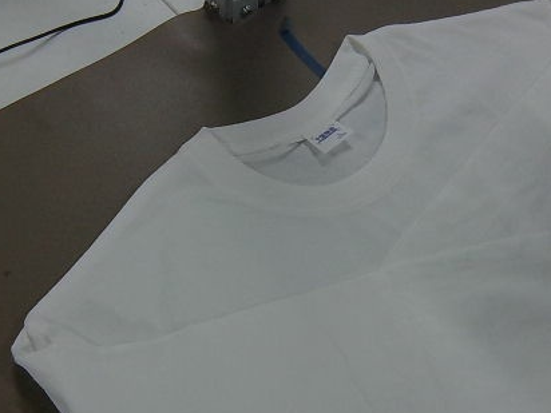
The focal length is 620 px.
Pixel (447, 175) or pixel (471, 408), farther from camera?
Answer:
Pixel (447, 175)
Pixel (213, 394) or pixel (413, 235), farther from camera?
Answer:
Pixel (413, 235)
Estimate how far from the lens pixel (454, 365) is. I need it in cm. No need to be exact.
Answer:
About 38 centimeters
